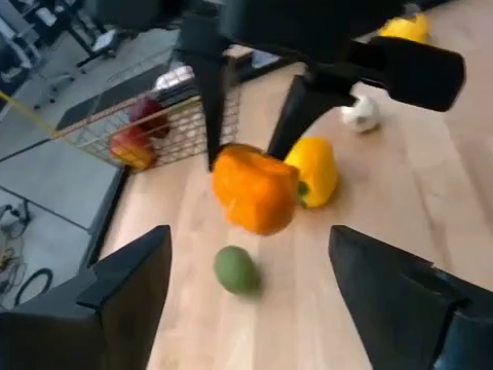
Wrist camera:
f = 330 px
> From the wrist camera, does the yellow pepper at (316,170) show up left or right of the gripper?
right
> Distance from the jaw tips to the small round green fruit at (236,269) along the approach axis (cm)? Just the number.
22.1
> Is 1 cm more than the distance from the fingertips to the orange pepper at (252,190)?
no
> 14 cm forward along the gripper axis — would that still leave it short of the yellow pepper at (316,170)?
yes
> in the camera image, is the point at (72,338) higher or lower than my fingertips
lower
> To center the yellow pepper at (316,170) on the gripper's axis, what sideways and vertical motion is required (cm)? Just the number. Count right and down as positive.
[9.5, 5.1]
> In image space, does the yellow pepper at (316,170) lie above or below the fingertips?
above
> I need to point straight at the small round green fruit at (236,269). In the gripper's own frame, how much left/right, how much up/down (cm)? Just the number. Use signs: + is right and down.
[0.6, 15.6]
